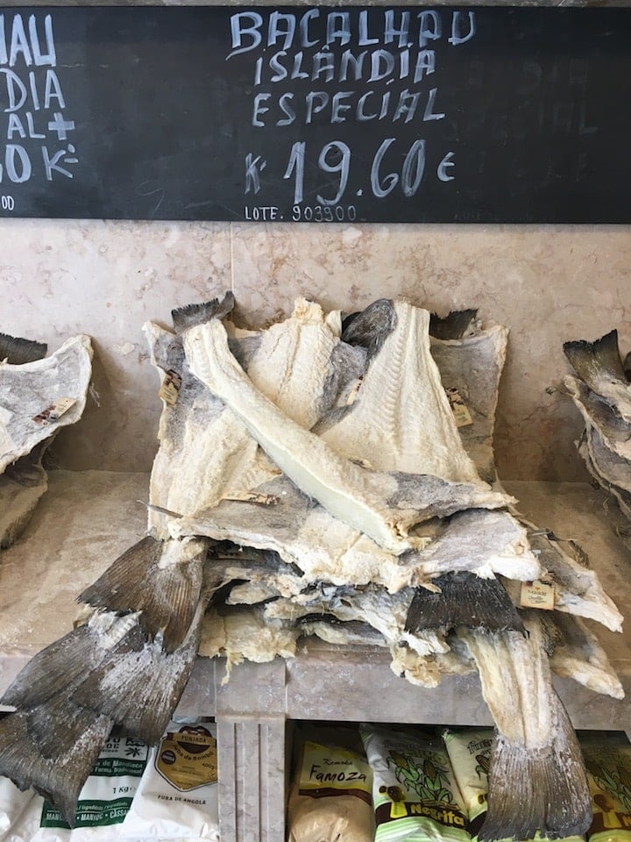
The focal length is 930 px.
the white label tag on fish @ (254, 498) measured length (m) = 0.08
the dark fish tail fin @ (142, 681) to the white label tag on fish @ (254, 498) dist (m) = 0.29
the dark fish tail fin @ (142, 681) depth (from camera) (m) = 1.17
